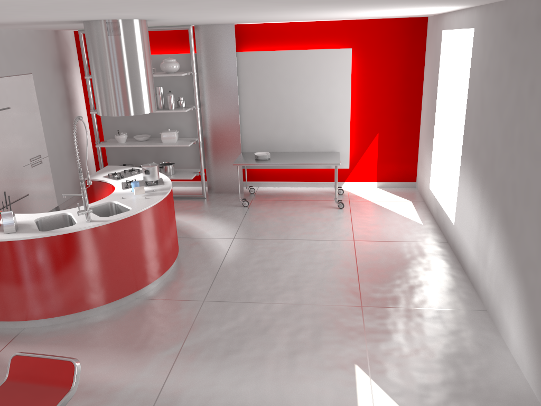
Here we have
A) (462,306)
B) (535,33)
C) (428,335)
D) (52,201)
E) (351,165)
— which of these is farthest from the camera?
(351,165)

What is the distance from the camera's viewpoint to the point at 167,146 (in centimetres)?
703

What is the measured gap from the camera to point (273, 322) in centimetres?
415

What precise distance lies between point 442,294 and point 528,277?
1226 millimetres

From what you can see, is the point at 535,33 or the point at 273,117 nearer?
the point at 535,33

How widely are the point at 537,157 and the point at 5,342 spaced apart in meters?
4.42

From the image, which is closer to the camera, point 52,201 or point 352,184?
point 52,201

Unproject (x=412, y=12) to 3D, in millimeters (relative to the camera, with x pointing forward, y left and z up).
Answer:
(5491, -1669, 2226)

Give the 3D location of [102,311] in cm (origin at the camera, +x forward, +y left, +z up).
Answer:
(439, 157, -102)

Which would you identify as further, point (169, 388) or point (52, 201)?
point (52, 201)

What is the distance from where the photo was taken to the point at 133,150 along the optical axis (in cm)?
773

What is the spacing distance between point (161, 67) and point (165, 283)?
3.44 metres

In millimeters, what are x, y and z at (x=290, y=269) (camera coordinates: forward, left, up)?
(5077, -220, -724)

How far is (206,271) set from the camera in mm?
5094

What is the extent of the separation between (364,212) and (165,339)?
3653 millimetres

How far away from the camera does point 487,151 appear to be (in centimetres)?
421

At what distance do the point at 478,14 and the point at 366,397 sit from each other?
3.65 m

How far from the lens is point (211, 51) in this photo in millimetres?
6987

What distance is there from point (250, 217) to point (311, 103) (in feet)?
6.57

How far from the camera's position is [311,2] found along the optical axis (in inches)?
131

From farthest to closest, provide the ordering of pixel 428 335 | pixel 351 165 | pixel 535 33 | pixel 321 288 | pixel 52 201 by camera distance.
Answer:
1. pixel 351 165
2. pixel 52 201
3. pixel 321 288
4. pixel 428 335
5. pixel 535 33

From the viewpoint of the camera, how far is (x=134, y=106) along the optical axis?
495 cm

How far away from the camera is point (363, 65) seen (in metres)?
7.15
